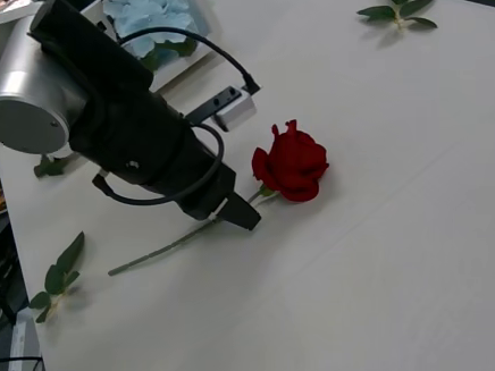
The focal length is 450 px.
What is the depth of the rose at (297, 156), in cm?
50.5
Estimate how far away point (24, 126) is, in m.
0.344
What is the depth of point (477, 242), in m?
0.401
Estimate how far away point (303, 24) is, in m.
0.730
